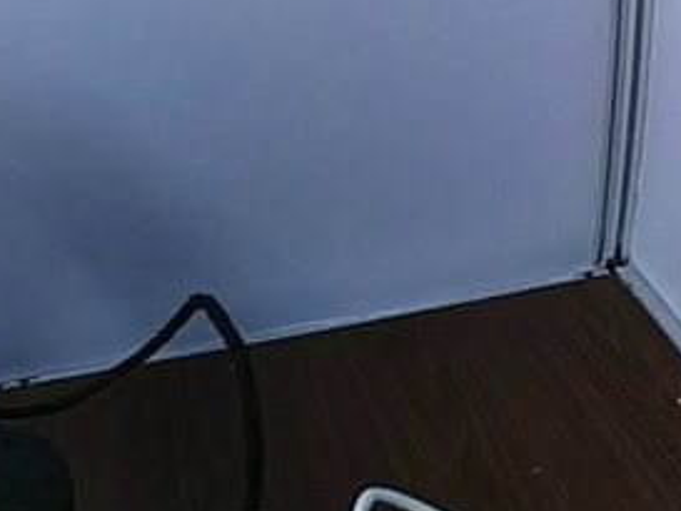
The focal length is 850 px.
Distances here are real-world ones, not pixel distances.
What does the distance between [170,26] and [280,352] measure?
12.67 inches

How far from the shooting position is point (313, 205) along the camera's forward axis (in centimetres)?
83.1

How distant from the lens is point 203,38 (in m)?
0.72

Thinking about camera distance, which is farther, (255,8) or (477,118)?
(477,118)

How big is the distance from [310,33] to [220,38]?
80 millimetres

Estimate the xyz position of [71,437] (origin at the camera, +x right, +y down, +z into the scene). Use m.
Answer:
(-0.243, 0.163, 0.725)

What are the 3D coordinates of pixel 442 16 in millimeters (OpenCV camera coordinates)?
(94, -220, 755)

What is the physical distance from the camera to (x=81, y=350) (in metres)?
0.86

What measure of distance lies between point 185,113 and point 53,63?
0.13 metres

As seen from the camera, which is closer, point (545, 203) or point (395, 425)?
point (395, 425)

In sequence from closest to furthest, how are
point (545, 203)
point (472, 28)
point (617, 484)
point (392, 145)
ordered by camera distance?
point (617, 484), point (472, 28), point (392, 145), point (545, 203)

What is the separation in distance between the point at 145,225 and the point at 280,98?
0.18 m

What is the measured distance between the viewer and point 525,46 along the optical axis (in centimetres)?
78.8

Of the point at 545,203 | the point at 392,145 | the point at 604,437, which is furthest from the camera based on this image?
the point at 545,203

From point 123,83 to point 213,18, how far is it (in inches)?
3.88

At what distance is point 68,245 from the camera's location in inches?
31.37

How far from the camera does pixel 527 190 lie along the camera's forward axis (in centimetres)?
87.6

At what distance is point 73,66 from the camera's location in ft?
2.32

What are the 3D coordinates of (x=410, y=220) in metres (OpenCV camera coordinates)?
(0.071, -0.036, 0.866)

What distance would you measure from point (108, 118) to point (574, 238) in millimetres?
516

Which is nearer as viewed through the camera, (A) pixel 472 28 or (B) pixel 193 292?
(A) pixel 472 28

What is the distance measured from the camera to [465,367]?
2.519ft

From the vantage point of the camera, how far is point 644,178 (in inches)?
33.05
